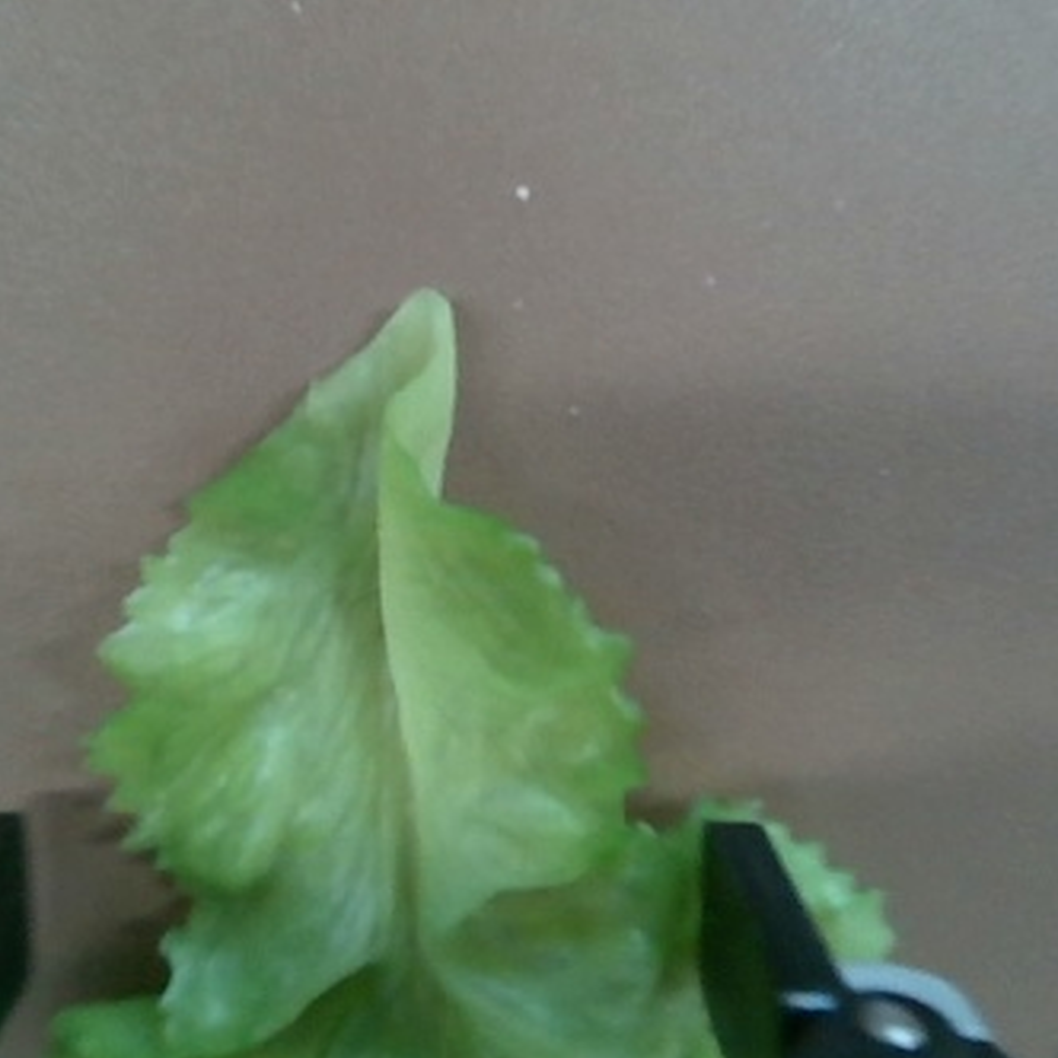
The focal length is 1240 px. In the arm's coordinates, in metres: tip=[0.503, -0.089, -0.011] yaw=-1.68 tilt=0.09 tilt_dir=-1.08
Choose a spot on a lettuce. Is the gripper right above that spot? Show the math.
Lettuce: at (371, 740)
Where the gripper would land: (373, 858)
Gap right in the picture: about 0.000 m
Gap up in the picture: about 0.023 m
Picture right, in the arm's axes = (cos(yaw), sin(yaw)) = (cos(-1.68), sin(-1.68)) = (-0.109, -0.994)
Picture up, in the arm's axes = (-sin(yaw), cos(yaw)) = (0.994, -0.109)
Move = gap right * picture right + gap up * picture up = 0.000 * (-0.109, -0.994) + 0.023 * (0.994, -0.109) = (0.023, -0.003) m
New position = tip + move = (0.503, -0.089) + (0.023, -0.003) = (0.526, -0.092) m
Distance to move = sqrt(0.023^2 + (-0.003)^2) = 0.023 m
Lined up (within 0.02 m)? 0.023 >= 0.02, so no
